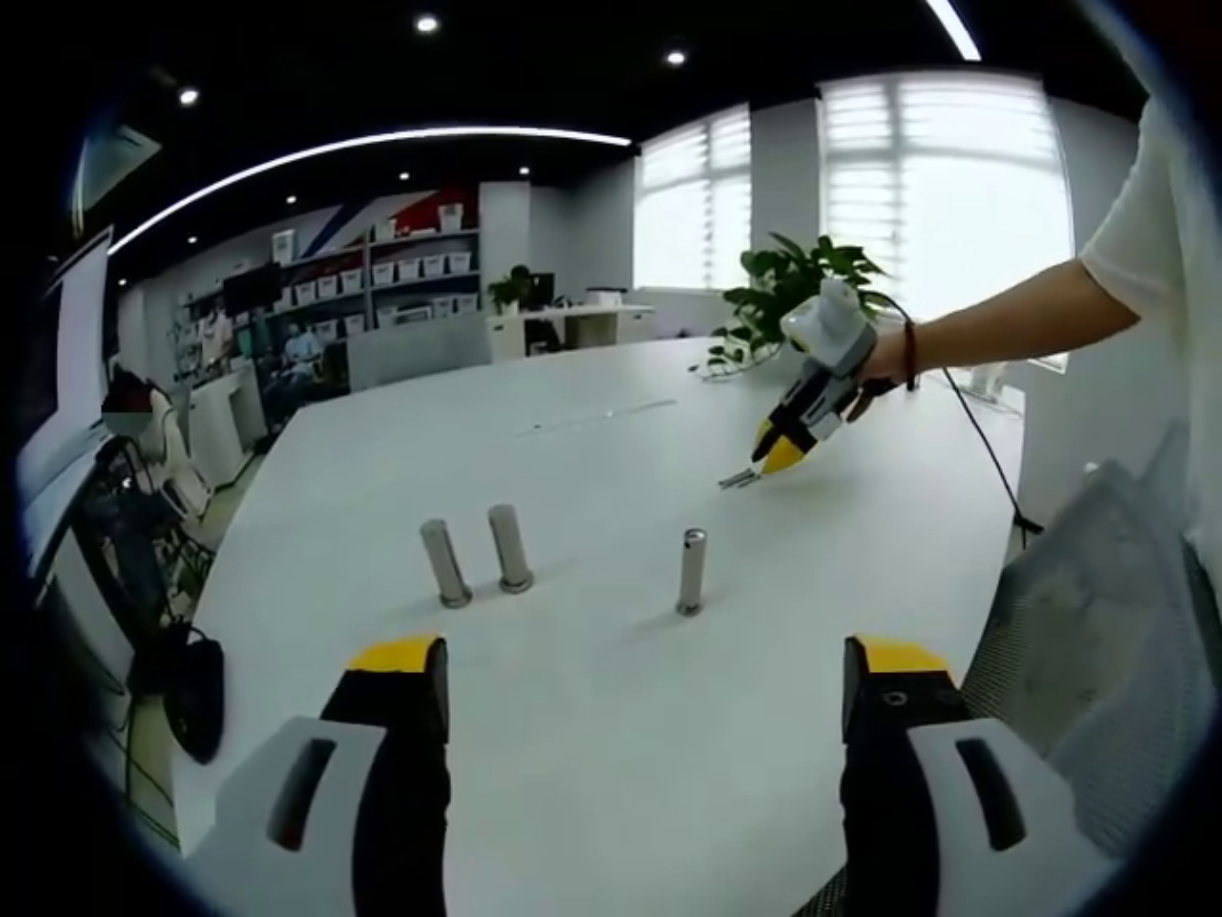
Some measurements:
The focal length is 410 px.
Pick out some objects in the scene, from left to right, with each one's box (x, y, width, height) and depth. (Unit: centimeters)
- white storage bin: [315, 319, 23, 25]; 357.7 cm
- white storage bin: [372, 262, 23, 25]; 371.8 cm
- white storage bin: [395, 258, 27, 25]; 389.8 cm
- silver metal cylinder: [420, 520, 52, 88]; 25.8 cm
- white storage bin: [437, 203, 27, 30]; 393.8 cm
- silver metal cylinder: [489, 504, 46, 90]; 25.7 cm
- green potted plant: [489, 264, 42, 51]; 309.1 cm
- white window blind: [634, 107, 116, 183]; 325.6 cm
- silver metal cylinder: [676, 527, 30, 90]; 24.2 cm
- green potted plant: [703, 233, 192, 141]; 85.4 cm

